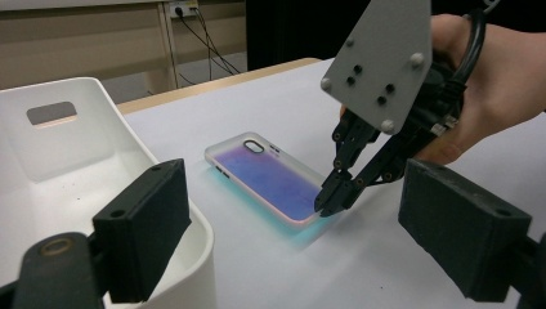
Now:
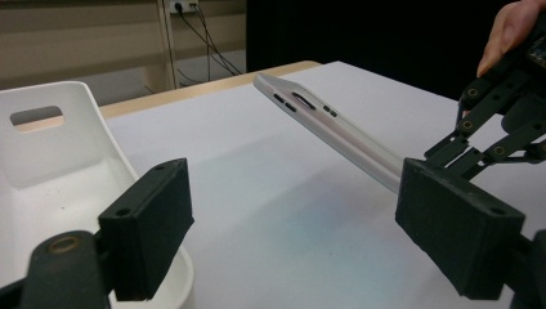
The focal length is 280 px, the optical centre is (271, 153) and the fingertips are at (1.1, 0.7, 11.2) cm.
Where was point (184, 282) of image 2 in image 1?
[204, 245]
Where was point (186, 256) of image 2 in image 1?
[203, 220]
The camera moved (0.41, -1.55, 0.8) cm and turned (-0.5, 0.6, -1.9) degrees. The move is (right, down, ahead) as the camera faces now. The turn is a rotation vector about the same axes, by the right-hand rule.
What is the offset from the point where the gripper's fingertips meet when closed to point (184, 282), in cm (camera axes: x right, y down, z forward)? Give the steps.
In image 1: (204, 245)
Lens distortion: small
Corrected for the turn = (204, 245) rotated by (0.5, -0.6, 1.9) degrees = (198, 240)
Disparity in y = 240 - 282 = -42 px
Pixels from centre = 240 - 153 = 87 px
Depth = (focal length × move down - pixels from centre × move ahead) / disparity = (280 × (-1.55) - 87 × 0.8) / (-42) = (-434 - 69.6) / (-42) = -503.6 / (-42) = 12.0 cm
Right of the camera = (x - centre x) × depth / focal length = (184 - 271) × 12.0 / 280 = -3.7 cm
Down from the camera = (y - centre y) × depth / focal length = (282 - 153) × 12.0 / 280 = 5.5 cm
Offset = (right, down, depth) - fingertips = (-3.7, 5.5, 12.0) - (1.1, 0.7, 11.2) = (-4.8, 4.8, 0.8) cm
Would the fingertips close on that exact spot? no
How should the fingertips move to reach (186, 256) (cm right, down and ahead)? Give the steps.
In image 1: (203, 220)
Lens distortion: small
Corrected for the turn = (203, 220) rotated by (0.5, -0.6, 1.9) degrees = (198, 215)
Disparity in y = 215 - 256 = -41 px
Pixels from centre = 215 - 153 = 62 px
Depth = (focal length × move down - pixels from centre × move ahead) / disparity = (280 × (-1.55) - 62 × 0.8) / (-41) = (-434 - 49.6) / (-41) = -483.6 / (-41) = 11.8 cm
Right of the camera = (x - centre x) × depth / focal length = (186 - 271) × 11.8 / 280 = -3.6 cm
Down from the camera = (y - centre y) × depth / focal length = (256 - 153) × 11.8 / 280 = 4.3 cm
Offset = (right, down, depth) - fingertips = (-3.6, 4.3, 11.8) - (1.1, 0.7, 11.2) = (-4.7, 3.6, 0.6) cm
Would the fingertips close on that exact spot? no
